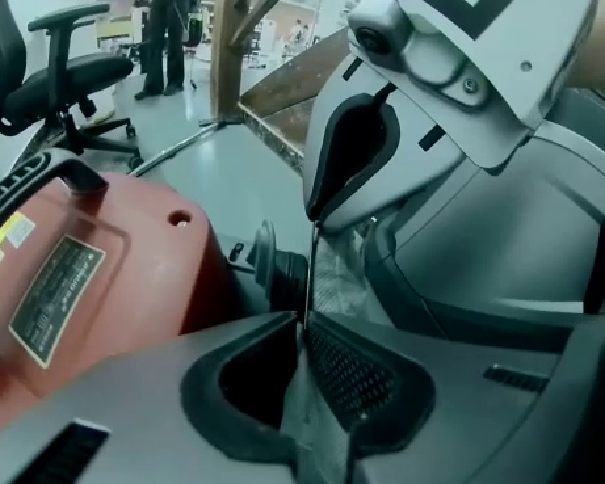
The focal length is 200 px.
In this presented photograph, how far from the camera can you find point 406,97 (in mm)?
81

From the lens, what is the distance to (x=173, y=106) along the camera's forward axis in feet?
3.644

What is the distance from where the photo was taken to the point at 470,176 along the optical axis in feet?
0.986

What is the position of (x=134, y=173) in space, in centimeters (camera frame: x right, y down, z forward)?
(-69.8, -26.3, 64.5)

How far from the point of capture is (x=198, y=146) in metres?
0.871

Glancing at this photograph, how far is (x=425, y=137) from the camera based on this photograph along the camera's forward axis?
0.082m

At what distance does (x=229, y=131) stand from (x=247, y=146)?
21.0 centimetres

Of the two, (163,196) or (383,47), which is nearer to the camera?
(383,47)

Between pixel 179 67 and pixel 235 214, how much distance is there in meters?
1.686

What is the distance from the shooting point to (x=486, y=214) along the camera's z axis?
292 millimetres

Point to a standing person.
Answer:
[167,3]

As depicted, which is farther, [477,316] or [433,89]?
[477,316]

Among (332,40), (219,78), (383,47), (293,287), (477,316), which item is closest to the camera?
(383,47)

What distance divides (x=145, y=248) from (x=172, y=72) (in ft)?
6.804

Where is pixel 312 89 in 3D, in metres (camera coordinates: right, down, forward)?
(0.041, -0.578, 0.625)

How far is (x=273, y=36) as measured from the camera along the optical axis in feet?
9.342

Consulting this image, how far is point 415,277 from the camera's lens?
18.06 inches
